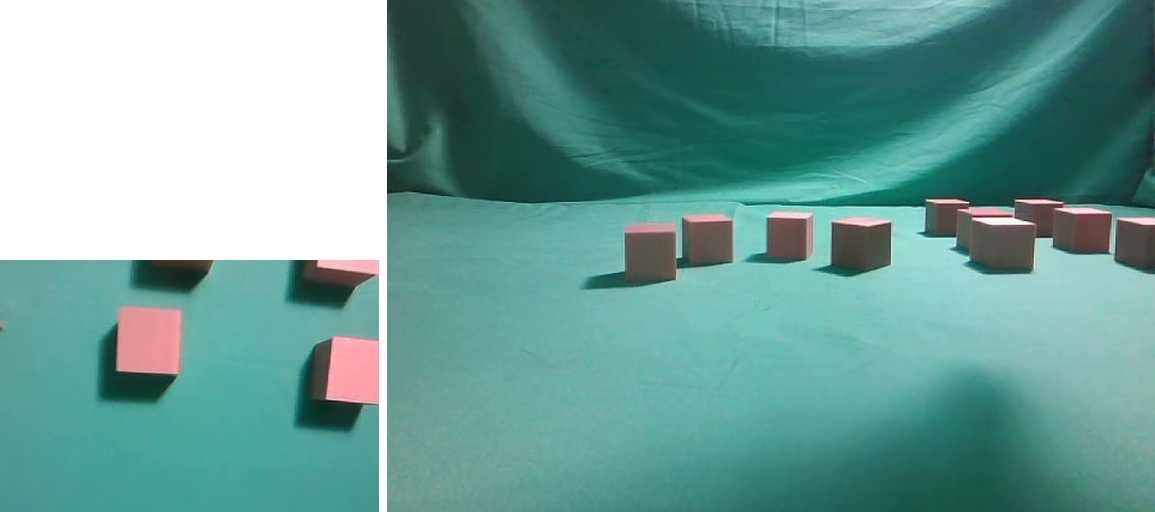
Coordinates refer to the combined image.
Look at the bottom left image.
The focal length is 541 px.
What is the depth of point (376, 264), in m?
0.257
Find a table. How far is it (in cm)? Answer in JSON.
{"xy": [196, 481], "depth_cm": 28.4}
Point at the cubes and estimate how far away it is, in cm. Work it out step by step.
Pixel: (148, 340)
Endpoints: (147, 374), (151, 307)
Apparent size = √((151 − 147)² + (374 − 307)²) = 67 px
Real size ≈ 3.1 cm
Depth = focal length × real size ÷ apparent size = 541 × 3.1 ÷ 67 = 25.0 cm
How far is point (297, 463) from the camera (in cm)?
28.7
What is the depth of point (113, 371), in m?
0.280
